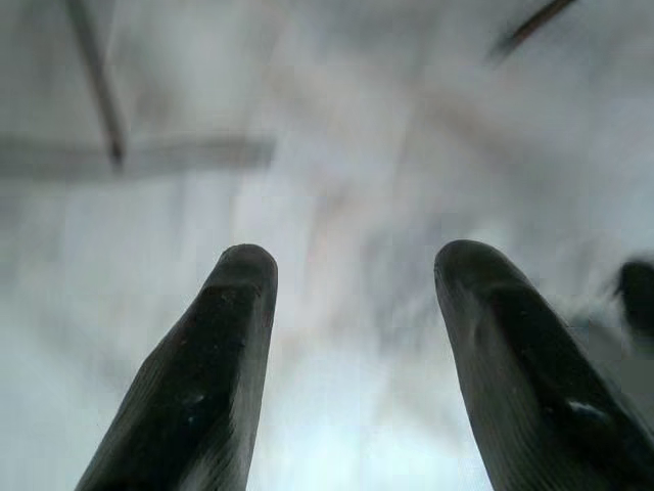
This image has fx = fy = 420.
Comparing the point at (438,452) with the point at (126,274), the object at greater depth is the point at (126,274).
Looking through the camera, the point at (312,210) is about 723 millimetres away.
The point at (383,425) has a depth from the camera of 657 millimetres.
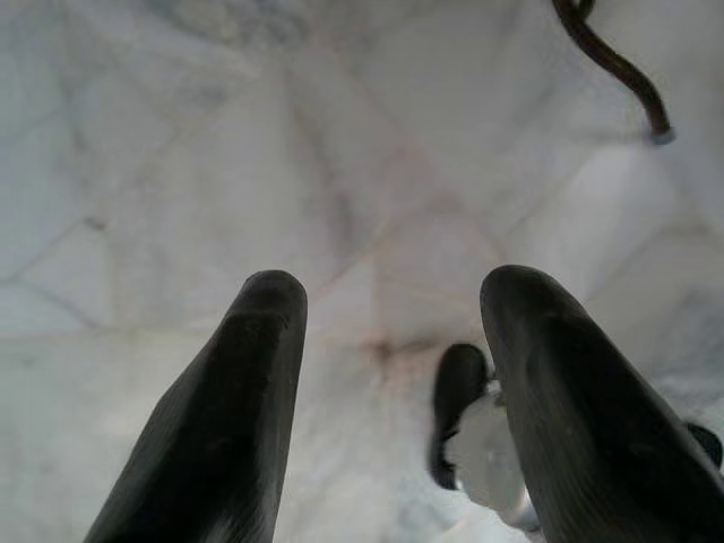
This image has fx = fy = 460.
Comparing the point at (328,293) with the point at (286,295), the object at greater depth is the point at (328,293).
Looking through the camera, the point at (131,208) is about 673 millimetres away.
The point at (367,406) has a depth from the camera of 639 millimetres.
